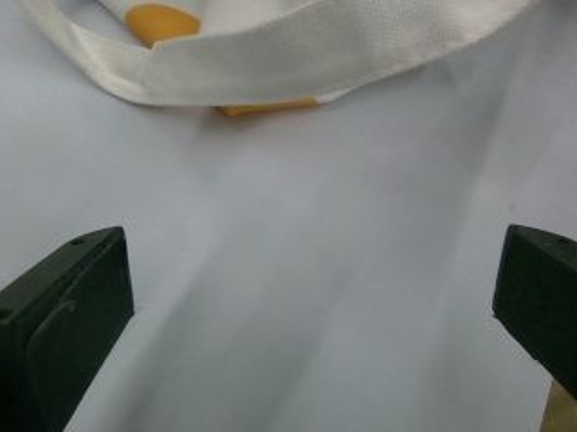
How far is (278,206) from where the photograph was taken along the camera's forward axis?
0.555 ft

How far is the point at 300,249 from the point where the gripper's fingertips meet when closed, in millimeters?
48

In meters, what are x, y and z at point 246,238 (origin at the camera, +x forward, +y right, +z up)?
(0.158, -0.017, -0.009)

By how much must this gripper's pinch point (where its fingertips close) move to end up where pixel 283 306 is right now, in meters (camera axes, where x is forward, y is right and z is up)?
(0.034, -0.007, -0.027)

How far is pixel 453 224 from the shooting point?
18.7 cm

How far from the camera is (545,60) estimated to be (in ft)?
0.882

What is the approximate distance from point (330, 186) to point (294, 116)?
0.138 ft

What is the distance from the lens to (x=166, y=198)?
15.9 centimetres

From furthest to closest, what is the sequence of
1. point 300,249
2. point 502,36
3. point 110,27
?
point 502,36 > point 110,27 > point 300,249

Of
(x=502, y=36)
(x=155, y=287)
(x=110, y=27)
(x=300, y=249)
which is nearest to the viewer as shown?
(x=155, y=287)

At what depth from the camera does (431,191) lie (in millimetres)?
193

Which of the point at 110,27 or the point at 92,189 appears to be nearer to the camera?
the point at 92,189

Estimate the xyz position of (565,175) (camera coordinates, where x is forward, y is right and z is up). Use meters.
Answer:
(0.221, 0.153, 0.022)

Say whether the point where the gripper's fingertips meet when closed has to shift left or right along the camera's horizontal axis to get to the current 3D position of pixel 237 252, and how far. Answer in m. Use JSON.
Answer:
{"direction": "left", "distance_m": 0.026}

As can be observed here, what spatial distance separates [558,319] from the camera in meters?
0.075

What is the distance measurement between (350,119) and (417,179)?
0.148 ft

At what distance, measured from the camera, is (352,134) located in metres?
0.199

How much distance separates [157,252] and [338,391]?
0.084 metres

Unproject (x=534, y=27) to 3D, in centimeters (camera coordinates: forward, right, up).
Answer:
(28.4, 17.5, 13.4)

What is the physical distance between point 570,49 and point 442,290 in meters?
0.229

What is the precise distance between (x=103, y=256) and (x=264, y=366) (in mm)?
79

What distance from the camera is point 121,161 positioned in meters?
0.162

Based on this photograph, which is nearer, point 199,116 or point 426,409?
point 426,409

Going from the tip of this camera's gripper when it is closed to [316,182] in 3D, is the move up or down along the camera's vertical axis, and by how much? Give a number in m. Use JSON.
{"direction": "up", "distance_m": 0.023}

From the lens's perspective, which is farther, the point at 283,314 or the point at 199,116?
the point at 199,116

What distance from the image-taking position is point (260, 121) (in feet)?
0.618

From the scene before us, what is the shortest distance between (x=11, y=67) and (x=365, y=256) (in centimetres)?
17.8
